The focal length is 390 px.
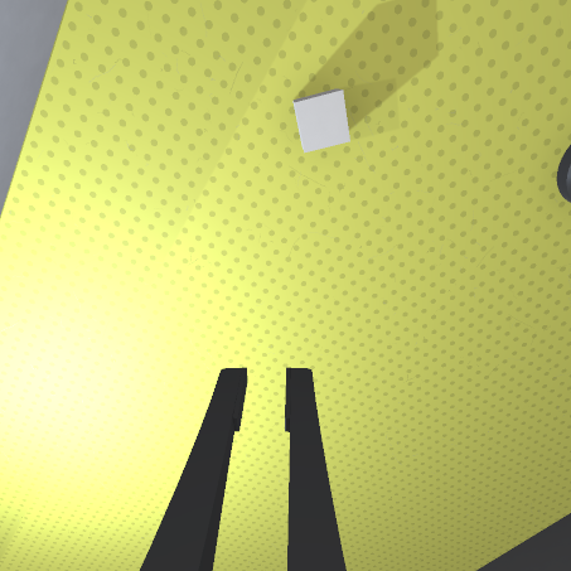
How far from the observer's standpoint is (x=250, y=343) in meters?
0.53

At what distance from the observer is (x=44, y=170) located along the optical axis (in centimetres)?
42.1

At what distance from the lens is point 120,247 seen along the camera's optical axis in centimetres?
46.3

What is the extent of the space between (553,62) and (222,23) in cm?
31.6

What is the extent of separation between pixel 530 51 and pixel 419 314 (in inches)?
11.69

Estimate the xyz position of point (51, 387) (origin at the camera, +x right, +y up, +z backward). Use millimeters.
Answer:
(-338, -148, -558)

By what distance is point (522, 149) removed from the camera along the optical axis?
16.64 inches

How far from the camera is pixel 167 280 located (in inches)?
19.05

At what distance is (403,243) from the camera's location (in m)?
0.47

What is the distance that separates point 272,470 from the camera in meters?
0.65

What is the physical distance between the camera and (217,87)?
38.9cm

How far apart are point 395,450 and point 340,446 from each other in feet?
0.29

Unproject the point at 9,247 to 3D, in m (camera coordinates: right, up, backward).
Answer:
(-0.324, 0.043, -0.460)

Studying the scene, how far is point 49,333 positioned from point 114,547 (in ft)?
1.66
